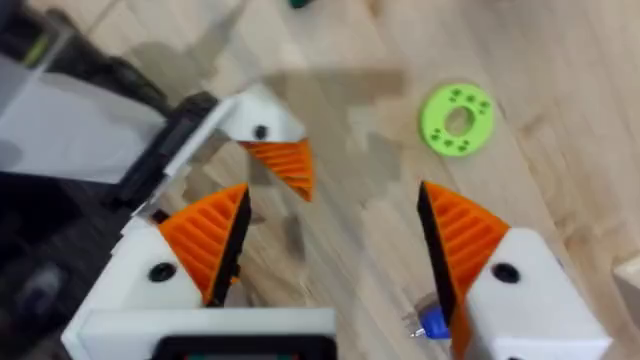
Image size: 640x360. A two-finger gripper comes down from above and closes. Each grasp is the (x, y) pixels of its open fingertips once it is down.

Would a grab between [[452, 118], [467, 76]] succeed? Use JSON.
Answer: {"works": true}

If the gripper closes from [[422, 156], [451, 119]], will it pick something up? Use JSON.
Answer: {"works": true}

